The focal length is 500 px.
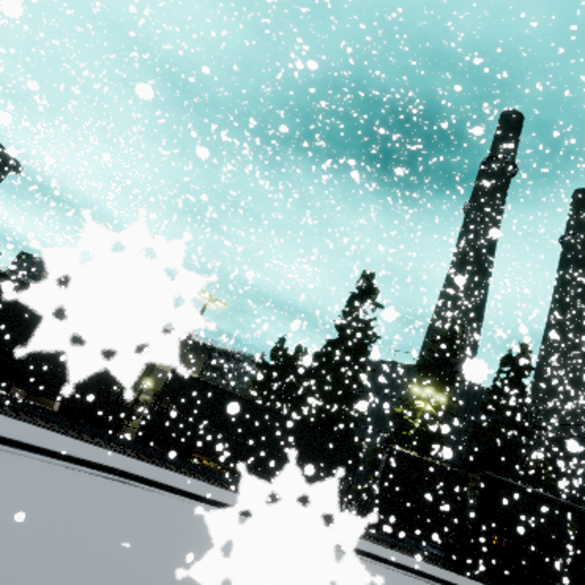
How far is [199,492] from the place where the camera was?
17.2m

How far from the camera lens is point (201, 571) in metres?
0.41

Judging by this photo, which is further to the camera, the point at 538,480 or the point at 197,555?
the point at 538,480

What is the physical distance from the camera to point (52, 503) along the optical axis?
31.2ft

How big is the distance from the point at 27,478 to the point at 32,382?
1715cm

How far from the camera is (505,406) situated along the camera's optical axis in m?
38.7

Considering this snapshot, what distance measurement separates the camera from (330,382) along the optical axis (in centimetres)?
4348

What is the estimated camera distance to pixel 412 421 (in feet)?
121

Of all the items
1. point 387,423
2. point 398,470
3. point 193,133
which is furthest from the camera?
point 387,423

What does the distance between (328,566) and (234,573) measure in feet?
0.23

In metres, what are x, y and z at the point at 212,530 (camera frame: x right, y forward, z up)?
(-0.06, 0.41, -0.18)

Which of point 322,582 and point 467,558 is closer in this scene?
point 322,582

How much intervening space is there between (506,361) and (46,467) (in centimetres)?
3506

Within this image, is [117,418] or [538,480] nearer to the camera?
[117,418]

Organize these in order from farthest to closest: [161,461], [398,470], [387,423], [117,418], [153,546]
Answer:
1. [387,423]
2. [398,470]
3. [117,418]
4. [161,461]
5. [153,546]

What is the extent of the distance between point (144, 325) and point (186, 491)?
710 inches

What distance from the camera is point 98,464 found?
50.7 feet

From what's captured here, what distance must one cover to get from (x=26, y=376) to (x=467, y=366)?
89.0 feet

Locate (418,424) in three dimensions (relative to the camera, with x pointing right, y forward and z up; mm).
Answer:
(9342, 36644, -9370)

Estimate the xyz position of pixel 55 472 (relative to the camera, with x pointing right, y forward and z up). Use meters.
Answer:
(-5.24, 13.03, -3.99)

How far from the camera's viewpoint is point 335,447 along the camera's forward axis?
31659 mm

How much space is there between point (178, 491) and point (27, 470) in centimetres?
603

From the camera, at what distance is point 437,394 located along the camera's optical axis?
36509mm
